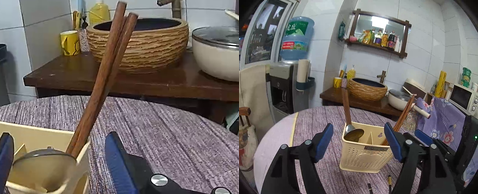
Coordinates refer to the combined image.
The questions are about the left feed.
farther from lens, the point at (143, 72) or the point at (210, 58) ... The point at (143, 72)
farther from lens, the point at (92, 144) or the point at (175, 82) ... The point at (175, 82)
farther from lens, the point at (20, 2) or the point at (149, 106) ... The point at (20, 2)
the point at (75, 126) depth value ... 46.7 cm
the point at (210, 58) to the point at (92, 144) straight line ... 42.0 cm
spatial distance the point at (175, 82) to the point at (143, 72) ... 11.8 cm
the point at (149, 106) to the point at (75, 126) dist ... 18.4 cm
